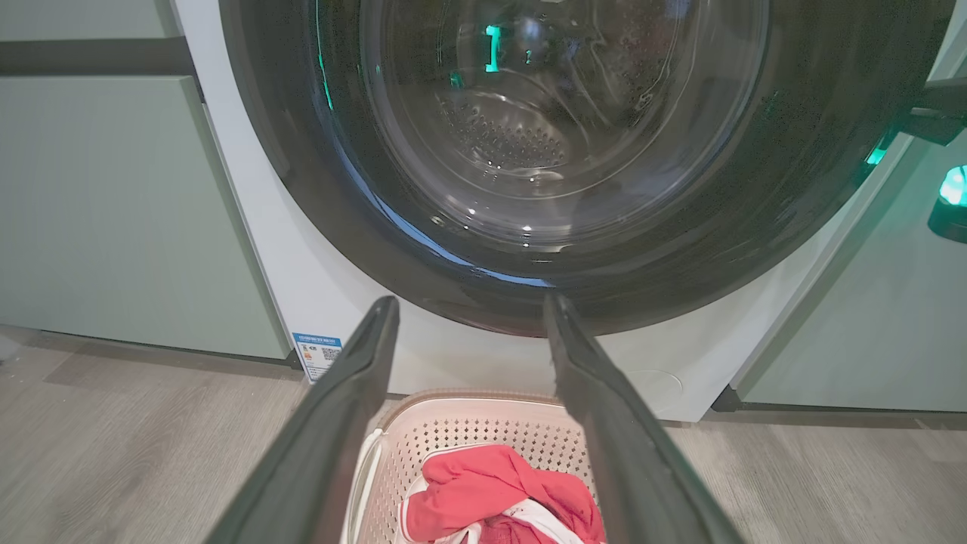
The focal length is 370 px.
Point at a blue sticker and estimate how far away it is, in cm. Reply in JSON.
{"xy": [317, 355], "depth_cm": 53.2}
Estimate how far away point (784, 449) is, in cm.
55.3
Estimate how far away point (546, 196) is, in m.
0.378
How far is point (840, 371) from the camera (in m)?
0.474
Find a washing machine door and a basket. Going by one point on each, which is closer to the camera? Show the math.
Washing machine door: at (339, 189), depth: about 33.9 cm
Basket: at (469, 431), depth: about 45.8 cm
Depths: 33.9 < 45.8
Answer: washing machine door
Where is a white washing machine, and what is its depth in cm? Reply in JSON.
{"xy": [302, 288], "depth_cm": 45.3}
